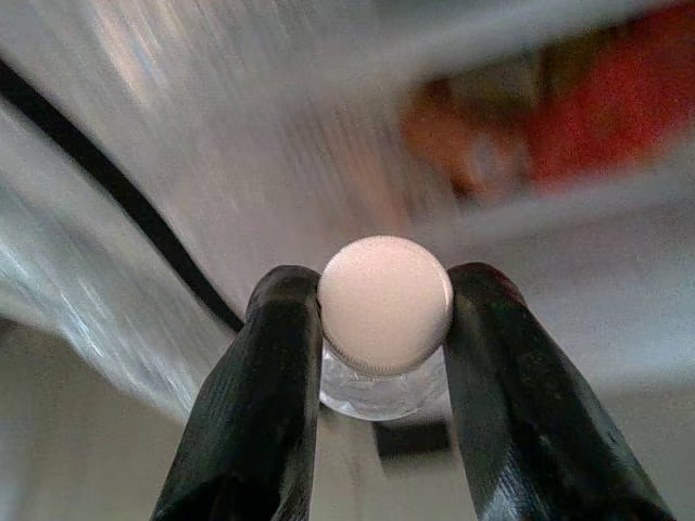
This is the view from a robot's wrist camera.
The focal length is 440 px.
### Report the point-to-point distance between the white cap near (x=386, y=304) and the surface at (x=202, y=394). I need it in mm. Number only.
40

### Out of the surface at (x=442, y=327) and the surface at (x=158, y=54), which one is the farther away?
surface at (x=158, y=54)

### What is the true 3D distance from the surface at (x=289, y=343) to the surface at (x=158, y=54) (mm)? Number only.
140

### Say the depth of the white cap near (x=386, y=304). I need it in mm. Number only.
90

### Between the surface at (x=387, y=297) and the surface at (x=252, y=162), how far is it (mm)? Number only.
147

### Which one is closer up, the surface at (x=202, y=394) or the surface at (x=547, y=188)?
surface at (x=202, y=394)

